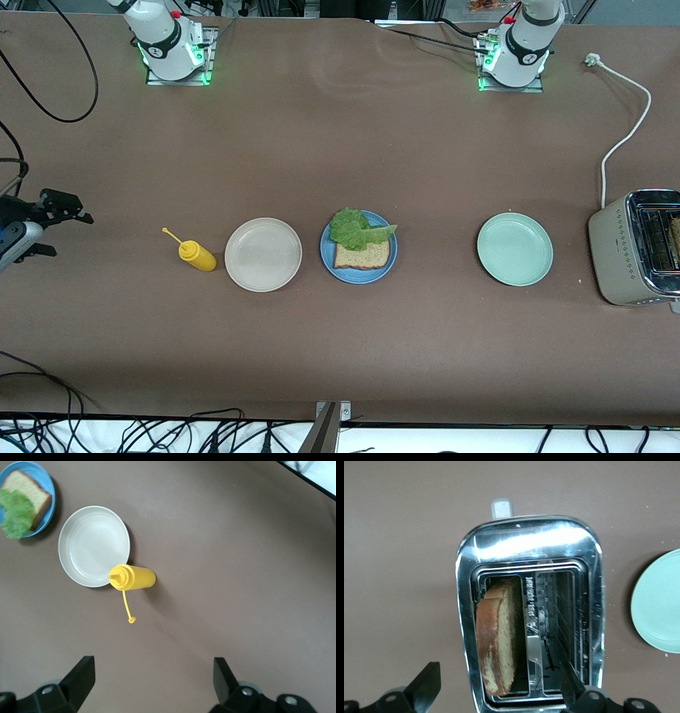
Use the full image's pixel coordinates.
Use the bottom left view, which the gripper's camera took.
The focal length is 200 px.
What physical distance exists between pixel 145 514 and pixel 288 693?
515 millimetres

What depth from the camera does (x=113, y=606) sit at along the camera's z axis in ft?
1.708

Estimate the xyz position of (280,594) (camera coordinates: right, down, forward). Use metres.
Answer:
(0.236, 0.014, 0.430)

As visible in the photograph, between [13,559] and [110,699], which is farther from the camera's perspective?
[13,559]

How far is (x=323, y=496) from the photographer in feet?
1.321

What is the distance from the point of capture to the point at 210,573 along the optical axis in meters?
0.460

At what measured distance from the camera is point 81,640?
54.7 centimetres

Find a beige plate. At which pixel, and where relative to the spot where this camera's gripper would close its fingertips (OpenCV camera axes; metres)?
[94,545], offset (-0.181, -0.167, 0.354)

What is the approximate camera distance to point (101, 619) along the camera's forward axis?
53.0 cm

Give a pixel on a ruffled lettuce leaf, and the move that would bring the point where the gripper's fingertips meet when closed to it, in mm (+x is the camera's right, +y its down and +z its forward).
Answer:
(16, 519), offset (-387, -239, 360)

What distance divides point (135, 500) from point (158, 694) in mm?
483

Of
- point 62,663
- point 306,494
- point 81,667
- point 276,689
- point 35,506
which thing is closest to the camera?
point 81,667

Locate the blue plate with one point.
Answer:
(49, 489)

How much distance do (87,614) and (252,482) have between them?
0.508 metres

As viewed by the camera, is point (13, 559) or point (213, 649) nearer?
point (213, 649)

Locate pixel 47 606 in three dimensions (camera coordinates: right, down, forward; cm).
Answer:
(-34.2, 5.3, 56.7)

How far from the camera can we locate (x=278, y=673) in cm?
43.9

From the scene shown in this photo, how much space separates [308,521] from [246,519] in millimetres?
121

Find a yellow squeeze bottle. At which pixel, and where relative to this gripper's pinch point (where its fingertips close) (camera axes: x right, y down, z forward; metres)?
(134, 577), offset (-0.052, -0.079, 0.208)

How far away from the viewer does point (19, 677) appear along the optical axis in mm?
602

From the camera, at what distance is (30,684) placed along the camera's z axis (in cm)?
59.4
